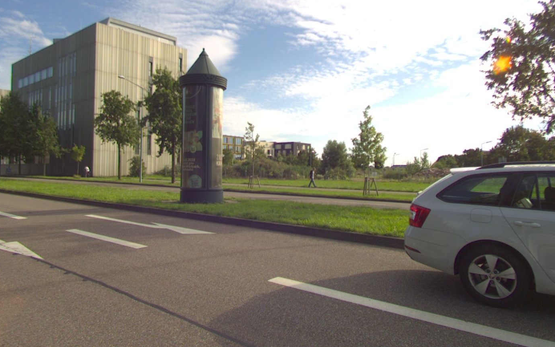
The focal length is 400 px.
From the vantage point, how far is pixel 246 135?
30024mm

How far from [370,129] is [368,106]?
56.6 inches

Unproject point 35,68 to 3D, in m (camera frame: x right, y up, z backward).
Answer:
(-47.53, 19.88, -75.04)

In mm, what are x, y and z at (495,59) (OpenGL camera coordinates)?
(10050, 5139, -19019)

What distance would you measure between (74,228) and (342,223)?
20.1 ft

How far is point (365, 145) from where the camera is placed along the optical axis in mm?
23678

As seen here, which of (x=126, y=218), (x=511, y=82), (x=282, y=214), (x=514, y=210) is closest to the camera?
(x=514, y=210)

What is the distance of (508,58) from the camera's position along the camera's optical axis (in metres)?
18.7

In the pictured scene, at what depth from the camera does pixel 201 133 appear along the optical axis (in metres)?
13.4

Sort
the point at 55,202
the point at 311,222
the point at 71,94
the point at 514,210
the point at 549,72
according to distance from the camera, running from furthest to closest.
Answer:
the point at 71,94 > the point at 549,72 > the point at 55,202 > the point at 311,222 > the point at 514,210

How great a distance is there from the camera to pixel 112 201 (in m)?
13.9

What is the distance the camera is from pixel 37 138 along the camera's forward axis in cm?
5329

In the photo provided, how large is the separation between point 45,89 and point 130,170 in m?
28.0

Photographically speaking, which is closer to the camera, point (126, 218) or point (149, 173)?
point (126, 218)

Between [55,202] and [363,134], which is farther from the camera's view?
[363,134]

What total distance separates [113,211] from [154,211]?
5.88 feet

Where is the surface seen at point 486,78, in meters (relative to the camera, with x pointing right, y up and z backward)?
(10.45, 4.65, -20.59)

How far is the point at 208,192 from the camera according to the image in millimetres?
13492

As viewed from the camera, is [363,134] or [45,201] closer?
[45,201]

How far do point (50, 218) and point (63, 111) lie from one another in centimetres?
6469

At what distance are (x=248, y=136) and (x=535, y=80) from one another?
708 inches

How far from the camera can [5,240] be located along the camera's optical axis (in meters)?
7.73

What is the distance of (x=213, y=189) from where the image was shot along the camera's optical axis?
13.6m
